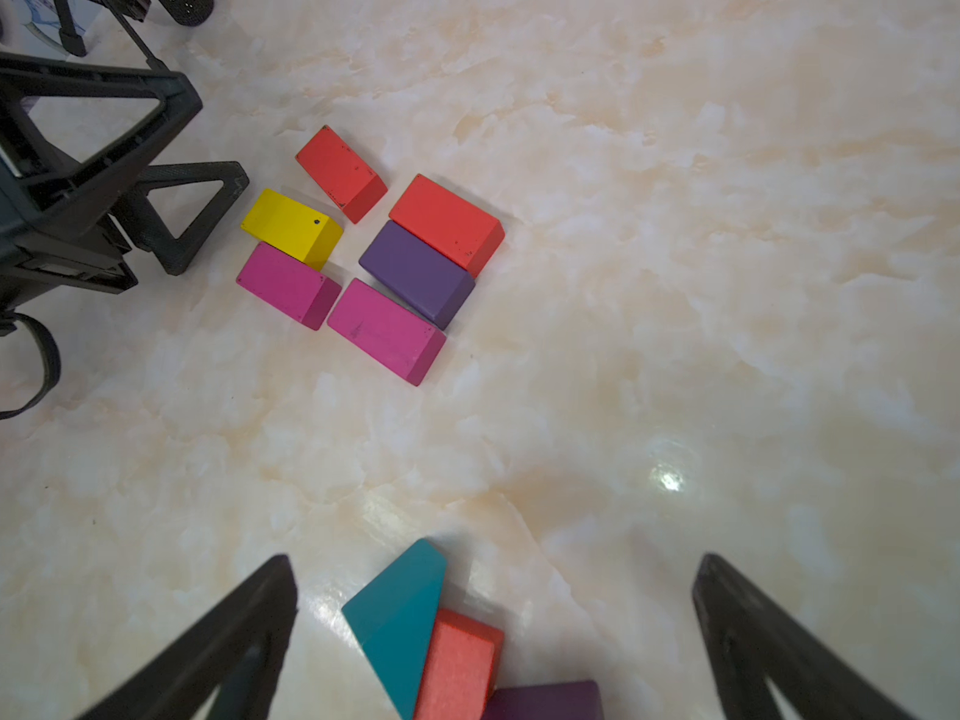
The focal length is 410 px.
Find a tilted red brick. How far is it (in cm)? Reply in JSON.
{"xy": [340, 171], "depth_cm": 24.8}
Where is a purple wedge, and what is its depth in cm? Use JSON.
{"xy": [542, 703], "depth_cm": 14.9}
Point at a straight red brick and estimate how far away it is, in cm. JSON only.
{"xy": [445, 221], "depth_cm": 21.8}
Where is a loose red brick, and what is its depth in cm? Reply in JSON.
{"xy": [457, 671], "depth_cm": 15.9}
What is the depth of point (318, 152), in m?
0.258
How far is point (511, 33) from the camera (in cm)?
26.4
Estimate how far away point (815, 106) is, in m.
0.200
